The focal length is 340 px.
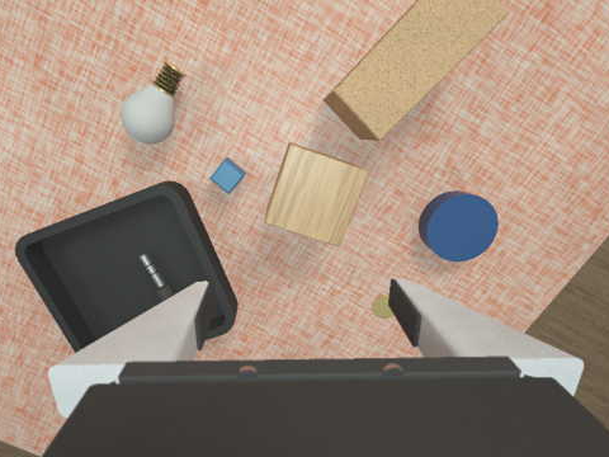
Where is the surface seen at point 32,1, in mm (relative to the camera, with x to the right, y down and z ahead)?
(-181, -151, 210)

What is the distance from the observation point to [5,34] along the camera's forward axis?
0.214 meters

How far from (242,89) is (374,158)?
0.353 feet

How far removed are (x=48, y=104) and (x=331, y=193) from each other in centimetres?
21.2

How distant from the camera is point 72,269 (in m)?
0.259

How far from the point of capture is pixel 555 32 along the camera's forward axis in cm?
23.9

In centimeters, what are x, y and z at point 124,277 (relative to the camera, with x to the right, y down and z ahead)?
(-14.7, 4.0, 26.4)

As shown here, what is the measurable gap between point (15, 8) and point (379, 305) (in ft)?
1.115

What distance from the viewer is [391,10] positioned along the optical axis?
8.96 inches

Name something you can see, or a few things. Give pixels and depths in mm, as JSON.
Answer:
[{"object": "coin", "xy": [382, 307], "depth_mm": 286}, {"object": "cap", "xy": [458, 225], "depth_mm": 255}, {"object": "cube", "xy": [227, 175], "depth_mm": 232}, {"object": "plug", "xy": [157, 279], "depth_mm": 256}, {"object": "block", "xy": [315, 194], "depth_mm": 207}, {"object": "box", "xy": [410, 62], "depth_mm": 186}]

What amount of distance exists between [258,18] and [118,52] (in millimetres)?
99

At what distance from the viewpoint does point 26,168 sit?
0.238 metres

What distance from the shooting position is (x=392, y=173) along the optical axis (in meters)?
0.258

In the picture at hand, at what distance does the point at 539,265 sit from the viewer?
0.286 metres

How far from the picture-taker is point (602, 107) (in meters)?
0.254
